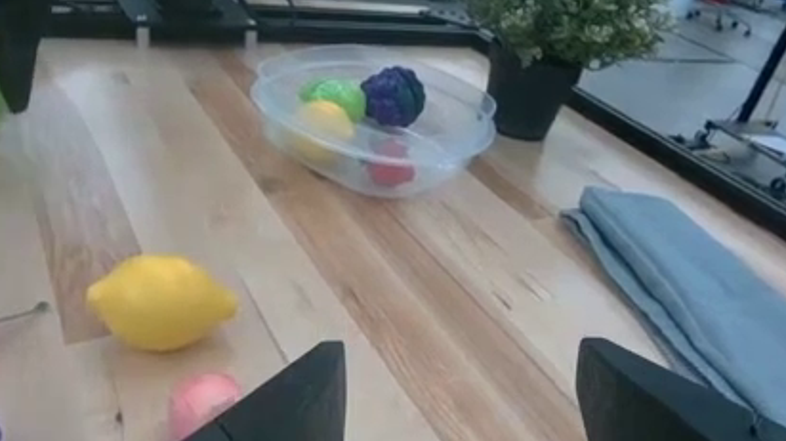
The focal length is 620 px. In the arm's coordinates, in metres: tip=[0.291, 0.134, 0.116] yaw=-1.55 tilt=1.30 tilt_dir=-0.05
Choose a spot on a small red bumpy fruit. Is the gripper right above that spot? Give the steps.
Small red bumpy fruit: pixel (392, 174)
Spot straight below the gripper: below the picture
Offset right in the picture ≈ 0.009 m
Offset up in the picture ≈ 0.294 m
Picture right, in the arm's axes = (cos(yaw), sin(yaw)) = (cos(-1.55), sin(-1.55)) = (0.021, -1.000)
Picture up, in the arm's axes = (-sin(yaw), cos(yaw)) = (1.000, 0.021)
Move = offset right * picture right + offset up * picture up = 0.009 * (0.021, -1.000) + 0.294 * (1.000, 0.021) = (0.294, -0.003) m
Goal = tip + move = (0.291, 0.134) + (0.294, -0.003) = (0.585, 0.131) m
Distance to move = sqrt(0.294^2 + (-0.003)^2) = 0.294 m
Lined up (within 0.02 m)? 0.294 >= 0.02, so no
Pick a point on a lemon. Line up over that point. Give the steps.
Lemon: pixel (159, 300)
Spot straight below the gripper: below the picture
Offset right in the picture ≈ -0.091 m
Offset up in the picture ≈ 0.123 m
Picture right, in the arm's axes = (cos(yaw), sin(yaw)) = (cos(-1.55), sin(-1.55)) = (0.021, -1.000)
Picture up, in the arm's axes = (-sin(yaw), cos(yaw)) = (1.000, 0.021)
Move = offset right * picture right + offset up * picture up = -0.091 * (0.021, -1.000) + 0.123 * (1.000, 0.021) = (0.121, 0.094) m
Goal = tip + move = (0.291, 0.134) + (0.121, 0.094) = (0.412, 0.228) m
Distance to move = sqrt(0.121^2 + 0.094^2) = 0.153 m
Lined up before moving (within 0.02 m)? 0.153 >= 0.02, so no
